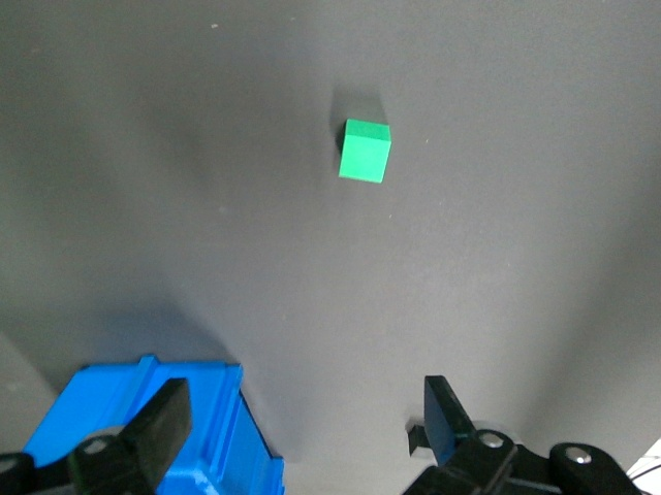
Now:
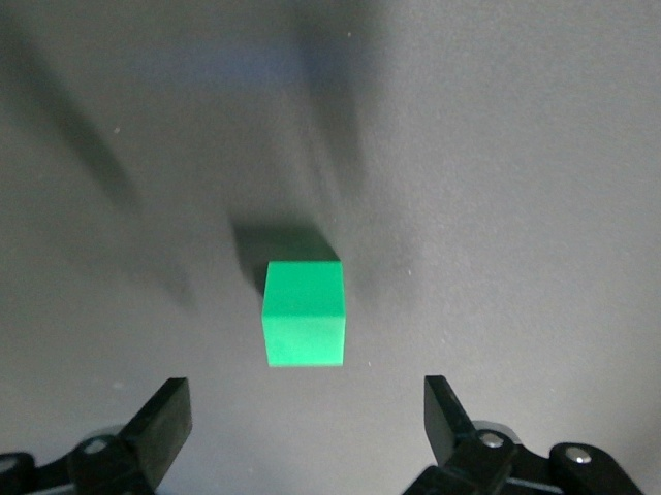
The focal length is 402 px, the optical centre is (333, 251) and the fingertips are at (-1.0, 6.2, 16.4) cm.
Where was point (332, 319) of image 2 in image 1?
[383, 142]
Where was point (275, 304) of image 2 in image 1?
[353, 132]
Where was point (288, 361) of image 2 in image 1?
[351, 175]
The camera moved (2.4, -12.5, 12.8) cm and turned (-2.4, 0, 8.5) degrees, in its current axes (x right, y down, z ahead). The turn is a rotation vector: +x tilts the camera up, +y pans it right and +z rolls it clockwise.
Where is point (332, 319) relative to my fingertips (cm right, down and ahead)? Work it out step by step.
In image 1: (383, 142)
Lens distortion: small
Without the rotation = (383, 142) rotated by (2.4, 0, -8.5) degrees = (366, 117)
Parallax in y = 117 - 319 = -202 px
Pixels from centre = 117 - 251 = -134 px
Depth = (focal length · move down - pixels from centre · move ahead) / parallax = (402 · (-12.5) - (-134) · 12.8) / (-202) = (-5025 - (-1715.2)) / (-202) = -3309.8 / (-202) = 16.4 cm
Right of the camera = (x - centre x) · depth / focal length = (332 - 333) · 16.4 / 402 = 0.0 cm
Down from the camera = (y - centre y) · depth / focal length = (319 - 251) · 16.4 / 402 = 2.8 cm
From the fingertips = (right, down, depth) - fingertips = (0.0, 2.8, 16.4) - (-1.0, 6.2, 16.4) = (1.0, -3.4, 0.0) cm
If I closed now, would that point be between the fingertips? no
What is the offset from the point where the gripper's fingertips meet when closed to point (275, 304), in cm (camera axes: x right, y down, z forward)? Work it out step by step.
In image 1: (353, 132)
Lens distortion: small
Without the rotation = (353, 132) rotated by (2.4, 0, -8.5) degrees = (334, 112)
Parallax in y = 112 - 304 = -192 px
Pixels from centre = 112 - 251 = -139 px
Depth = (focal length · move down - pixels from centre · move ahead) / parallax = (402 · (-12.5) - (-139) · 12.8) / (-192) = (-5025 - (-1779.2)) / (-192) = -3245.8 / (-192) = 16.9 cm
Right of the camera = (x - centre x) · depth / focal length = (275 - 333) · 16.9 / 402 = -2.4 cm
Down from the camera = (y - centre y) · depth / focal length = (304 - 251) · 16.9 / 402 = 2.2 cm
From the fingertips = (right, down, depth) - fingertips = (-2.4, 2.2, 16.9) - (-1.0, 6.2, 16.4) = (-1.4, -4.0, 0.5) cm
If I closed now, would that point be between the fingertips? no
